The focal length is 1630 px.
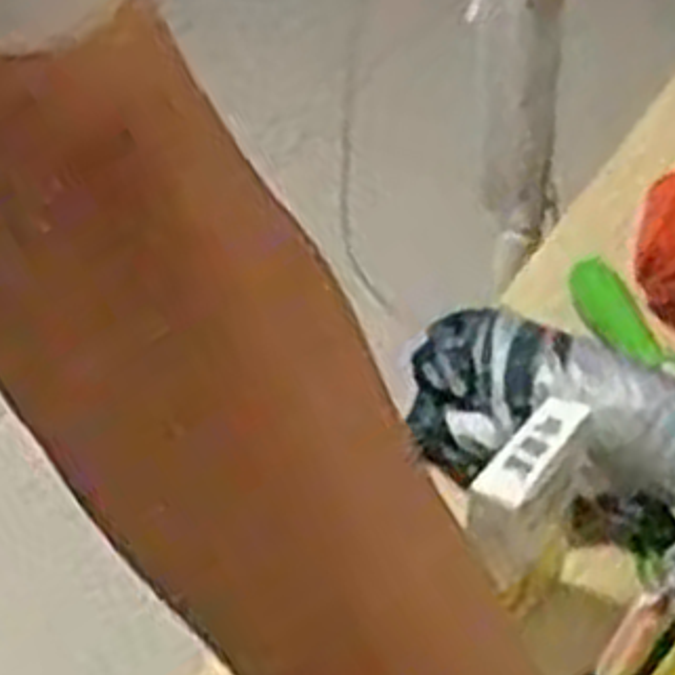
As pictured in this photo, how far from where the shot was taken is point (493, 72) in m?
1.618

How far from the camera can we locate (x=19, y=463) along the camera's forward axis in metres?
0.719

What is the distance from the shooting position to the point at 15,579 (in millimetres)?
704

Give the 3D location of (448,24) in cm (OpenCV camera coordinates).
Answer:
(10.8, -30.0, 160.6)

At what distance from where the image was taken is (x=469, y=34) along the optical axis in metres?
1.606

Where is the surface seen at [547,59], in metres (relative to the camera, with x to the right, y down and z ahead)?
(0.207, -0.270, 1.625)

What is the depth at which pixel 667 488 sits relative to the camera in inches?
31.54

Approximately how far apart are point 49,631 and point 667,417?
31.6 cm

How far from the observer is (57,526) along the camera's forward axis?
0.715m

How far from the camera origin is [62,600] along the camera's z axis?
702 mm

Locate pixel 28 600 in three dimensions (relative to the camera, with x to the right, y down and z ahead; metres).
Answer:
(-0.133, 0.113, 0.701)

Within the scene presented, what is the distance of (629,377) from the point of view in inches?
32.24

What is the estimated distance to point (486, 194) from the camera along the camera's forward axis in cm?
163.0
